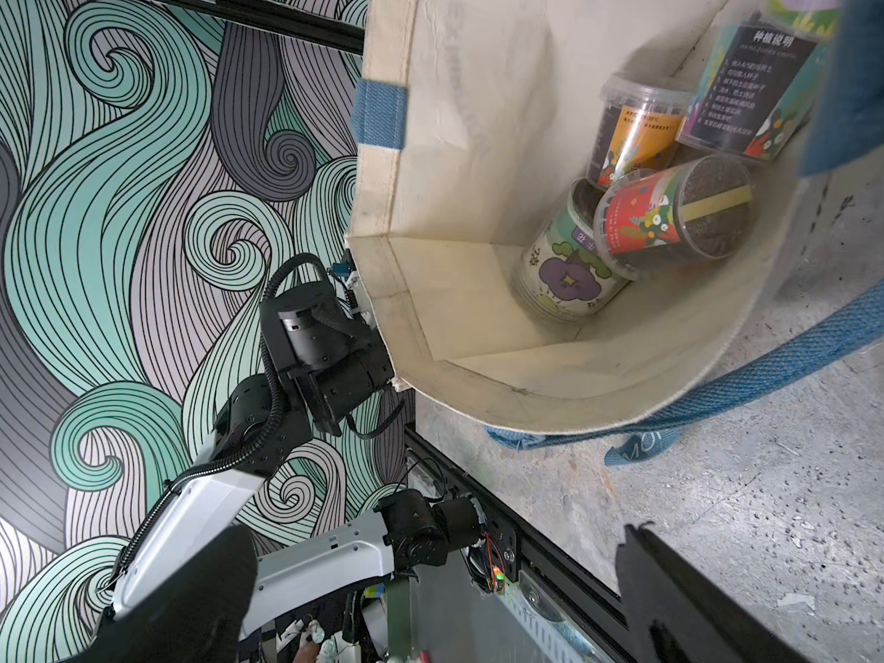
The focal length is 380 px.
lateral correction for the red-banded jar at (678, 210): right
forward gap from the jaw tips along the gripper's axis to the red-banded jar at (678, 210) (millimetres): 170
